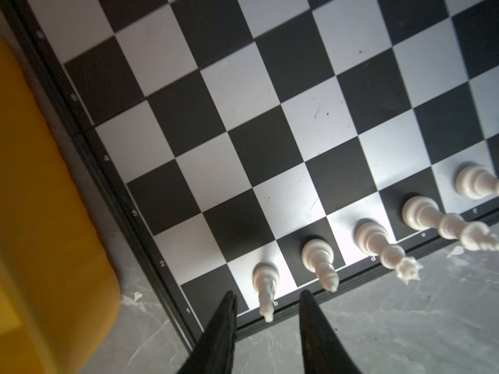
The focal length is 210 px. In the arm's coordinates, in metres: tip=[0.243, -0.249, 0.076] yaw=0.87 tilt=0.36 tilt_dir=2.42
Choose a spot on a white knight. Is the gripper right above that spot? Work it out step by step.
White knight: pixel (265, 281)
Where the gripper would land: (265, 259)
Error right in the picture ≈ 0.000 m
Error up in the picture ≈ -0.006 m
Picture right, in the arm's axes = (cos(yaw), sin(yaw)) = (cos(0.87), sin(0.87)) = (0.645, 0.764)
Picture up, in the arm's axes = (-sin(yaw), cos(yaw)) = (-0.764, 0.645)
Move = error right · picture right + error up · picture up = 0.000 · (0.645, 0.764) + (-0.006) · (-0.764, 0.645) = (0.005, -0.004) m
Target = tip + move = (0.243, -0.249) + (0.005, -0.004) = (0.248, -0.253) m
Distance to move = √(0.005² + (-0.004)²) = 0.006 m
Lined up (within 0.02 m)? 0.006 < 0.02, so yes
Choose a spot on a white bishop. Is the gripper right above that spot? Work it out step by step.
White bishop: pixel (318, 259)
Where the gripper would land: (265, 259)
Error right in the picture ≈ 0.030 m
Error up in the picture ≈ 0.006 m
Picture right, in the arm's axes = (cos(yaw), sin(yaw)) = (cos(0.87), sin(0.87)) = (0.645, 0.764)
Picture up, in the arm's axes = (-sin(yaw), cos(yaw)) = (-0.764, 0.645)
Move = error right · picture right + error up · picture up = 0.030 · (0.645, 0.764) + 0.006 · (-0.764, 0.645) = (0.015, 0.027) m
Target = tip + move = (0.243, -0.249) + (0.015, 0.027) = (0.258, -0.222) m
Distance to move = √(0.015² + 0.027²) = 0.031 m
Lined up (within 0.02 m)? 0.031 ≥ 0.02, so no
